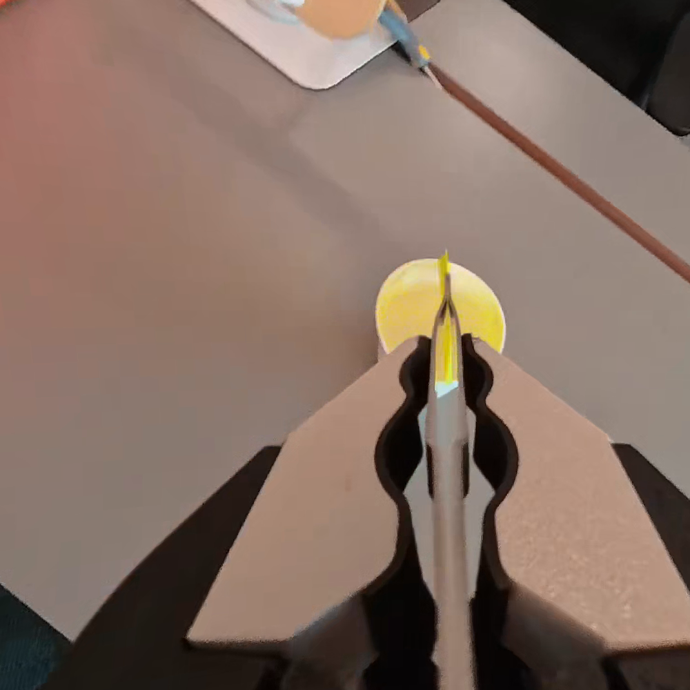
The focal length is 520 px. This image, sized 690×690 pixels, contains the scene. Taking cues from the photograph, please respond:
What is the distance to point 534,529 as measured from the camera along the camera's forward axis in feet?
0.23

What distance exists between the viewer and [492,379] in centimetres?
11.1

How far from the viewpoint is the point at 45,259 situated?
469 mm

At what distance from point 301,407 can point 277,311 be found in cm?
8.7

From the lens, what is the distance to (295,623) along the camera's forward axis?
0.07 m

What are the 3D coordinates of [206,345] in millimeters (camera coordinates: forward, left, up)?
(444, 102, -5)

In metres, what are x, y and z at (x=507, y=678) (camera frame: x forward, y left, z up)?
(0.339, -0.118, -0.244)

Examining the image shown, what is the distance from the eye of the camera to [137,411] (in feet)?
1.37

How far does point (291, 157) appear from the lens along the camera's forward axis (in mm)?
528

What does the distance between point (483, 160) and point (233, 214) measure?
255 millimetres

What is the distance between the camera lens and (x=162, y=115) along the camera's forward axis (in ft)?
1.76

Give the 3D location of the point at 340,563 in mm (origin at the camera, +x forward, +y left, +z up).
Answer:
(72, 0, -31)

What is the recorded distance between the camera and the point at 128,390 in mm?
426

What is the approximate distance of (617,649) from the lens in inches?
2.10
